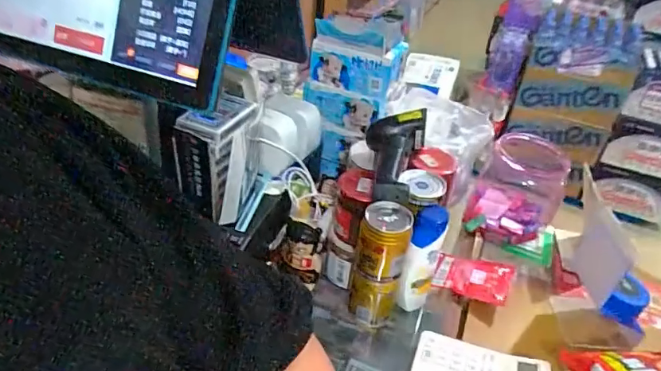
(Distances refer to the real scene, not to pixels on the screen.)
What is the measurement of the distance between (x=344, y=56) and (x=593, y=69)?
6.021 feet

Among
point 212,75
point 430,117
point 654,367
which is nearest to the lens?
point 212,75

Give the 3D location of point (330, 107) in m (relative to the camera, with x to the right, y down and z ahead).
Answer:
(-0.001, -0.131, 0.802)

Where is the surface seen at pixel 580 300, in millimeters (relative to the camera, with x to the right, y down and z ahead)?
(374, 172, 711)

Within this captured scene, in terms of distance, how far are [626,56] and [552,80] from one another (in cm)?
31.7

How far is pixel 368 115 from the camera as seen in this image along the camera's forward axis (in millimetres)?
787

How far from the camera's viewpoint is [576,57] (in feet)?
6.824

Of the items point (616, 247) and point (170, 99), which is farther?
point (616, 247)

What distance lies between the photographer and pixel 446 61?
1131 millimetres

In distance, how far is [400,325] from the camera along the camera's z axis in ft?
2.518

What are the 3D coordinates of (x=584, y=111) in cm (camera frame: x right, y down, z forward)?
(116.8, -34.3, 219.4)

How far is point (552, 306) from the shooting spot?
710 millimetres

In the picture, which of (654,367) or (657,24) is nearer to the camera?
(654,367)

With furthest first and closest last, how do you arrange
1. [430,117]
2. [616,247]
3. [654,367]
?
[430,117]
[616,247]
[654,367]

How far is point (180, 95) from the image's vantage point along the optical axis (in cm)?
49.1

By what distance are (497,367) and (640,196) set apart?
6.858 ft

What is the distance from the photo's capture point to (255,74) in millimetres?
728

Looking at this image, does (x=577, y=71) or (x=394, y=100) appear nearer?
(x=394, y=100)

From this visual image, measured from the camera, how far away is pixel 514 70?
7.522 ft

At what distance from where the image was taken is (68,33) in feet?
1.668

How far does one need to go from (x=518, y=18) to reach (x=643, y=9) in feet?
1.745

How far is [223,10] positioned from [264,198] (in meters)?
0.299

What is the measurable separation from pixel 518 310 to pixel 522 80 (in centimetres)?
185.8
